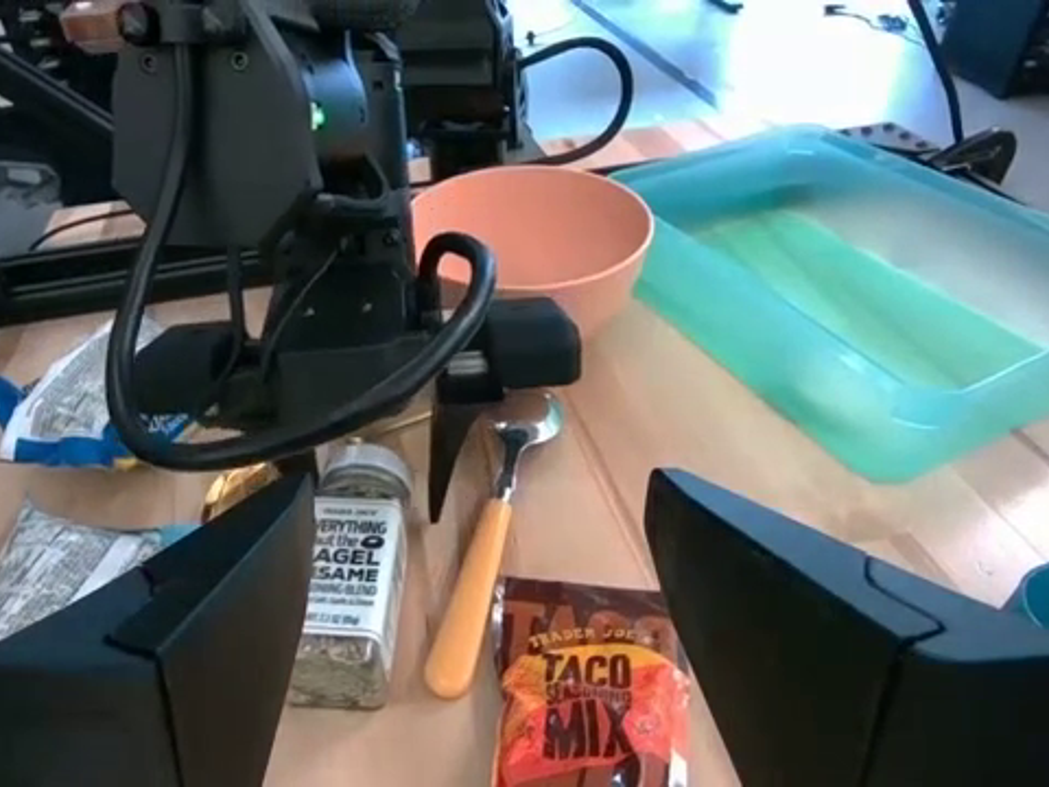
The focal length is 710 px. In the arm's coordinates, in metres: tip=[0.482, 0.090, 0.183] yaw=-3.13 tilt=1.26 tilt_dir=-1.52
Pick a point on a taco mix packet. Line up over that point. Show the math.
Taco mix packet: at (593, 700)
Where the gripper would land: below the image
Gap right in the image ≈ 0.027 m
Gap up in the image ≈ 0.057 m
Image right, in the arm's axes = (cos(yaw), sin(yaw)) = (cos(-3.13), sin(-3.13)) = (-1.000, -0.012)
Image up, in the arm's axes = (-sin(yaw), cos(yaw)) = (0.012, -1.000)
Move = gap right × image right + gap up × image up = 0.027 × (-1.000, -0.012) + 0.057 × (0.012, -1.000) = (-0.026, -0.057) m
Goal = tip + move = (0.482, 0.090) + (-0.026, -0.057) = (0.456, 0.033) m
Distance to move = √((-0.026)² + (-0.057)²) = 0.063 m
Lined up to begin with (within 0.02 m)? 0.063 ≥ 0.02, so no
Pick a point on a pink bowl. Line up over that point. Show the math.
Pink bowl: at (532, 230)
Where the gripper would land: below the image
Gap right in the image ≈ 0.039 m
Gap up in the image ≈ 0.369 m
Image right, in the arm's axes = (cos(yaw), sin(yaw)) = (cos(-3.13), sin(-3.13)) = (-1.000, -0.012)
Image up, in the arm's axes = (-sin(yaw), cos(yaw)) = (0.012, -1.000)
Move = gap right × image right + gap up × image up = 0.039 × (-1.000, -0.012) + 0.369 × (0.012, -1.000) = (-0.035, -0.369) m
Goal = tip + move = (0.482, 0.090) + (-0.035, -0.369) = (0.447, -0.279) m
Distance to move = √((-0.035)² + (-0.369)²) = 0.371 m
Lined up to begin with (within 0.02 m)? 0.371 ≥ 0.02, so no
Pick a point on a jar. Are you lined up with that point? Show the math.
Jar: at (346, 602)
Where the gripper would land: below the image
Gap right in the image ≈ -0.062 m
Gap up in the image ≈ 0.088 m
Image right, in the arm's axes = (cos(yaw), sin(yaw)) = (cos(-3.13), sin(-3.13)) = (-1.000, -0.012)
Image up, in the arm's axes = (-sin(yaw), cos(yaw)) = (0.012, -1.000)
Move = gap right × image right + gap up × image up = -0.062 × (-1.000, -0.012) + 0.088 × (0.012, -1.000) = (0.063, -0.087) m
Goal = tip + move = (0.482, 0.090) + (0.063, -0.087) = (0.545, 0.003) m
Distance to move = √(0.063² + (-0.087)²) = 0.107 m
Lined up (within 0.02 m)? 0.107 ≥ 0.02, so no
